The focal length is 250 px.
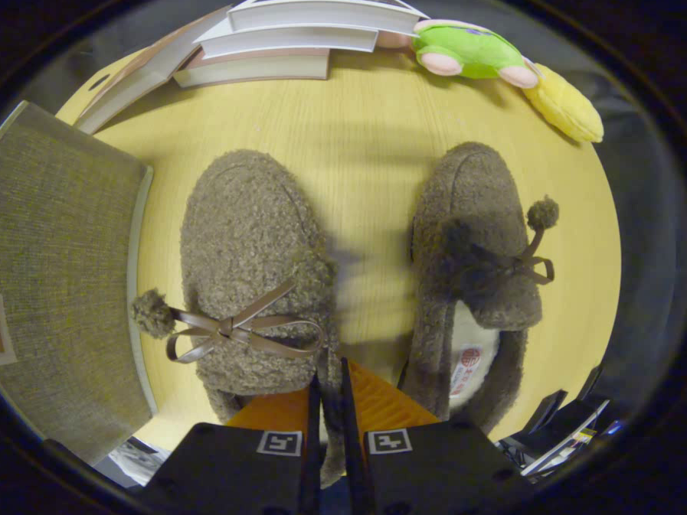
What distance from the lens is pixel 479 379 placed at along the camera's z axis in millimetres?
130

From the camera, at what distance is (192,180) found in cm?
16.3

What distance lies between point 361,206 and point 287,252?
0.089 metres

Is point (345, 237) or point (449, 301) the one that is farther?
point (345, 237)

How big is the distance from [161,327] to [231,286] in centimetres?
3.8

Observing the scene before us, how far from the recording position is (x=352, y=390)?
101mm

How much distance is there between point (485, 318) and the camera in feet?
0.309

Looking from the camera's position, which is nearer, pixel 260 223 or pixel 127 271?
pixel 260 223

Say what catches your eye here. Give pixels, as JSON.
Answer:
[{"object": "fabric storage box", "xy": [50, 275]}]

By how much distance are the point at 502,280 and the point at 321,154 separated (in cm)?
15.9

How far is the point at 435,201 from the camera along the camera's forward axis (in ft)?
0.454

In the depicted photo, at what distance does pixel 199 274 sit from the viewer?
0.355 feet

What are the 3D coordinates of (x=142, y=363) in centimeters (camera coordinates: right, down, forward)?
(-16.7, 9.9, 14.0)

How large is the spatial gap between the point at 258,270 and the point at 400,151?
161 millimetres

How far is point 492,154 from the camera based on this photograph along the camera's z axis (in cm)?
13.6

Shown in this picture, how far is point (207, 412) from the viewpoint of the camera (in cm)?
14.4

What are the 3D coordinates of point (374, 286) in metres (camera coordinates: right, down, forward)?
(0.022, 0.023, 0.173)
